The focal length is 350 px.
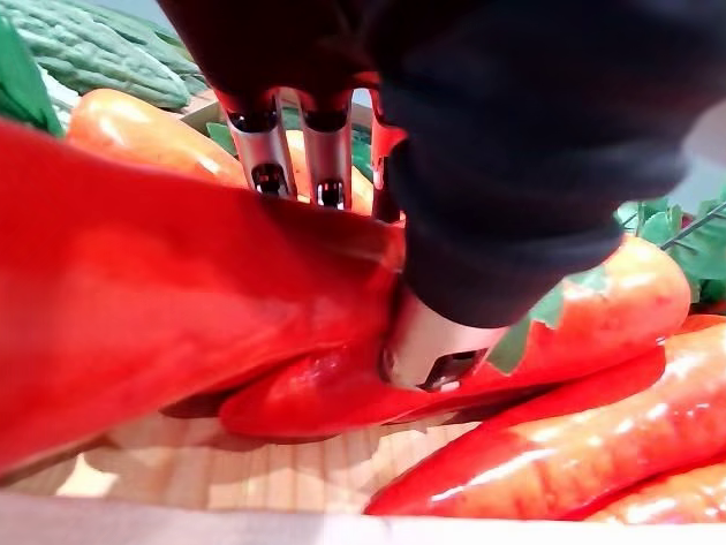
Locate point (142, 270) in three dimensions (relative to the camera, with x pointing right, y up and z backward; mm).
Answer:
(-47, 0, -77)

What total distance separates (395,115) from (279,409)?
9.0cm

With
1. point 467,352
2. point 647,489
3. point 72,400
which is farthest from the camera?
point 647,489

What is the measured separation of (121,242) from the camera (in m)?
0.07

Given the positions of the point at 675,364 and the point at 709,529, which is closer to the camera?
the point at 709,529

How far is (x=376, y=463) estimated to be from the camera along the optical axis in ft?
0.41

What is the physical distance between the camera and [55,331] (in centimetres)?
6.6

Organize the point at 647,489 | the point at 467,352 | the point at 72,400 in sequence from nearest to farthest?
the point at 72,400, the point at 467,352, the point at 647,489

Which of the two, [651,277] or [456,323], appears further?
[651,277]

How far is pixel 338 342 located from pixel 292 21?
0.08 m

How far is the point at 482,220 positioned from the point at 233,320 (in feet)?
0.20

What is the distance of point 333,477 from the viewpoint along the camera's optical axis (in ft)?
0.39

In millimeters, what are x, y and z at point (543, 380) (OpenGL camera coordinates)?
(73, -44, -139)

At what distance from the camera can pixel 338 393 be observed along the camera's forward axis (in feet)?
0.36

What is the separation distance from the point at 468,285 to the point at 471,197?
0.02 metres

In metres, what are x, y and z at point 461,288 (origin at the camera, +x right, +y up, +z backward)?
(0.022, -0.004, -0.078)

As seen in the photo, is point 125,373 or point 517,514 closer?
point 125,373

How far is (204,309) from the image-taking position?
83 mm

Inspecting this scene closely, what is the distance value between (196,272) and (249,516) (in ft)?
0.24

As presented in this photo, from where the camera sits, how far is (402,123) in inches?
2.45

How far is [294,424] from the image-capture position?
0.361 ft

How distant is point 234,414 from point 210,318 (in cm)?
4.3

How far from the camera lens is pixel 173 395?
85 millimetres
